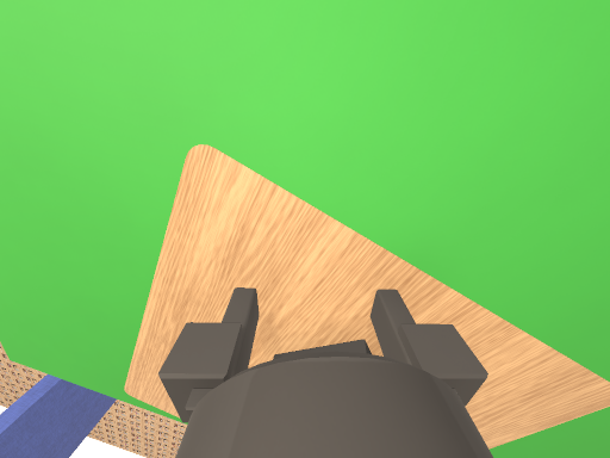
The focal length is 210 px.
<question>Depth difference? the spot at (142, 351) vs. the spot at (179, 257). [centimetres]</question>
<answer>That's about 5.4 centimeters.</answer>
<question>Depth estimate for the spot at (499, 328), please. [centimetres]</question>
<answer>It's 12.5 centimeters away.</answer>
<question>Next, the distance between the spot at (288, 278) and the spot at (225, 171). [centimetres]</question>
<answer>About 7.1 centimeters.</answer>
